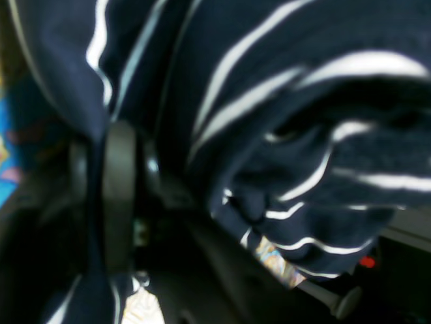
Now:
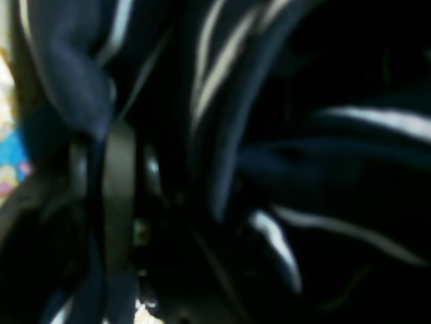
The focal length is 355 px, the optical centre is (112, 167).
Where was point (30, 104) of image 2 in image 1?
[14, 74]
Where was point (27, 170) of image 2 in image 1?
[13, 138]
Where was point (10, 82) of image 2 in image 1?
out of view
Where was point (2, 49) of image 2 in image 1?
out of view
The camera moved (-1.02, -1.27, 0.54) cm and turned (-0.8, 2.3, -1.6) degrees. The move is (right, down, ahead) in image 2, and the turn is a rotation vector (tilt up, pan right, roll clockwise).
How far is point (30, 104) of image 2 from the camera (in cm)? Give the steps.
In image 1: (14, 74)
Lens distortion: small
Without the rotation = (14, 74) rotated by (0.8, -2.3, 1.6) degrees = (1, 65)
Shift in y = 65 - 104 = -39 px
Pixels from centre = 65 - 167 = -102 px
Depth = (focal length * move down - pixels from centre * move ahead) / shift = (355 * (-1.27) - (-102) * 0.54) / (-39) = (-450.85 - (-55.08)) / (-39) = -395.77 / (-39) = 10.1 cm
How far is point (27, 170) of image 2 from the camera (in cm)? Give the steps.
In image 1: (13, 138)
Lens distortion: small
Without the rotation = (13, 138) rotated by (0.8, -2.3, 1.6) degrees = (-2, 130)
Shift in y = 130 - 170 = -40 px
Pixels from centre = 130 - 167 = -37 px
Depth = (focal length * move down - pixels from centre * move ahead) / shift = (355 * (-1.27) - (-37) * 0.54) / (-40) = (-450.85 - (-19.98)) / (-40) = -430.87 / (-40) = 10.8 cm
